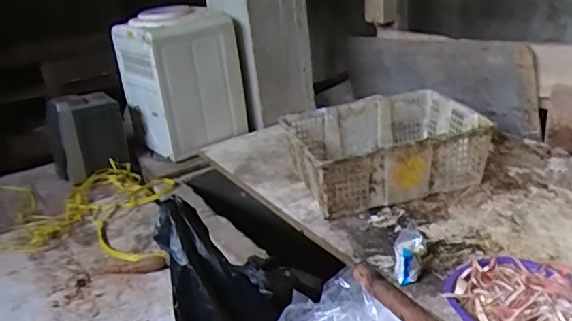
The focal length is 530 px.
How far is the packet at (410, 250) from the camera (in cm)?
106.5
